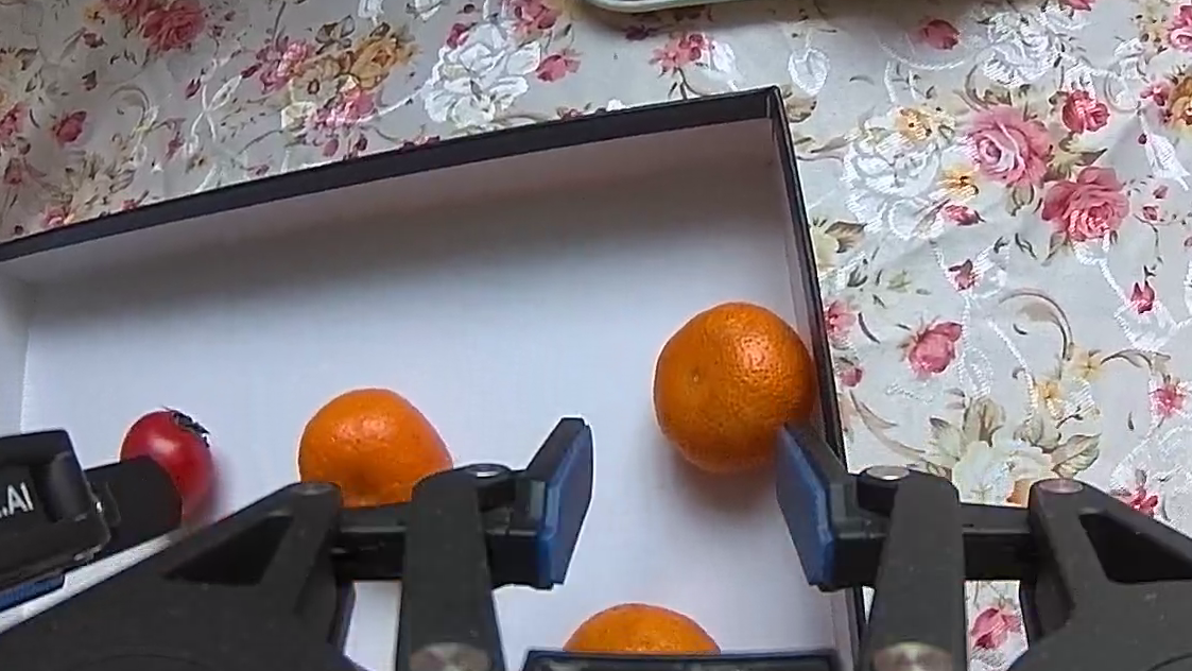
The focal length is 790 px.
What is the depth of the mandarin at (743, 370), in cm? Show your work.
Real span ≈ 4.0 cm
Endpoints: (678, 454), (783, 319)
Span in pixels = √((783 - 678)² + (454 - 319)²) = 171 px
Depth = focal length × real span / span in pixels = 790 × 4.0 / 171 = 18.5 cm
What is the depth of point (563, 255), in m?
0.224
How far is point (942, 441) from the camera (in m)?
0.196
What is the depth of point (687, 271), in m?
0.217
